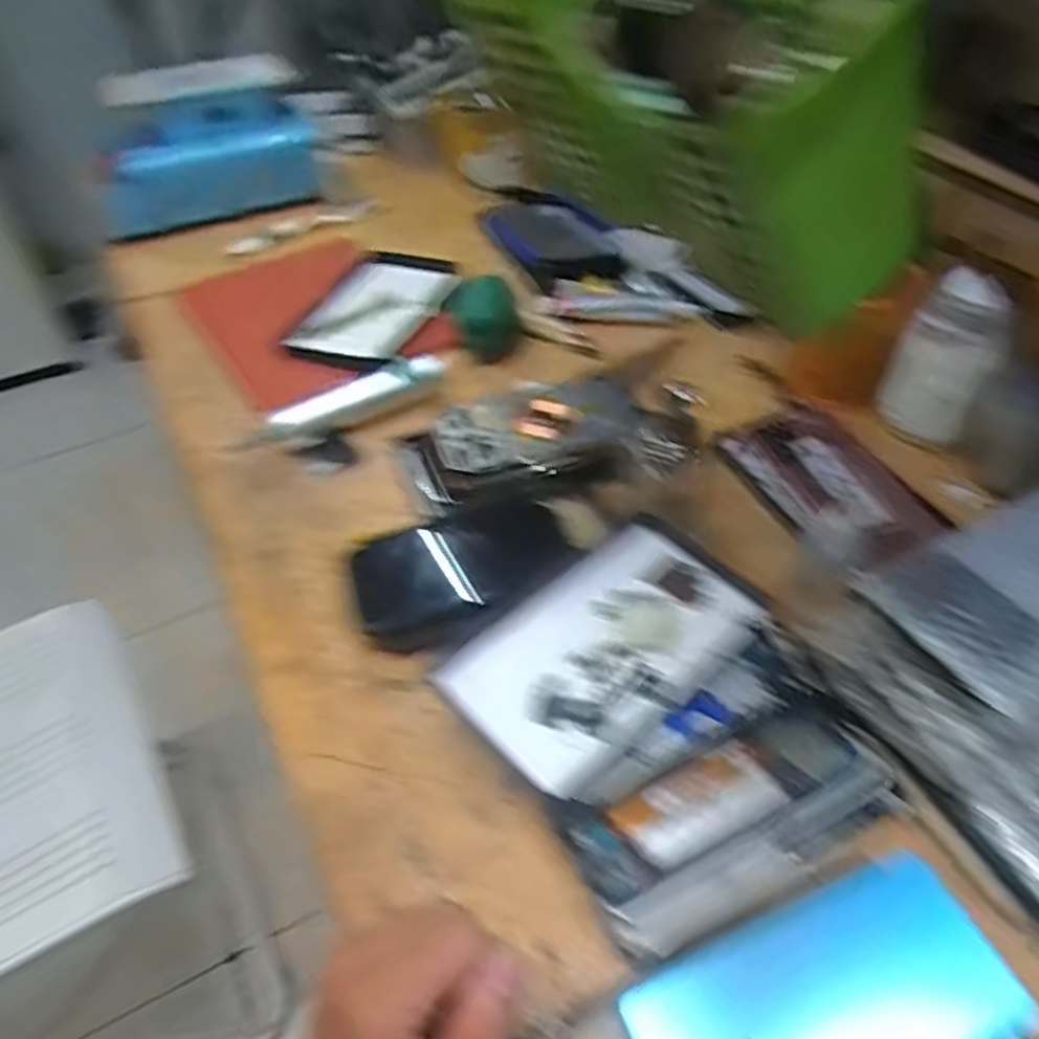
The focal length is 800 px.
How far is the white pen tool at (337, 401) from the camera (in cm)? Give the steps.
Opposite edges: (232, 450), (445, 361)
Physical span across the line of sight ≈ 19.2 cm
Span in pixels = √((445 − 232)² + (450 − 361)²) = 231 px
Distance from the camera = focal length × physical span / span in pixels = 800 × 19.2 / 231 = 66.5 cm
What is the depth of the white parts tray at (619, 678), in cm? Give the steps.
Opposite edges: (494, 750), (702, 559)
Physical span across the line of sight ≈ 16.5 cm
Span in pixels = √((702 − 494)² + (750 − 559)²) = 282 px
Distance from the camera = focal length × physical span / span in pixels = 800 × 16.5 / 282 = 46.8 cm
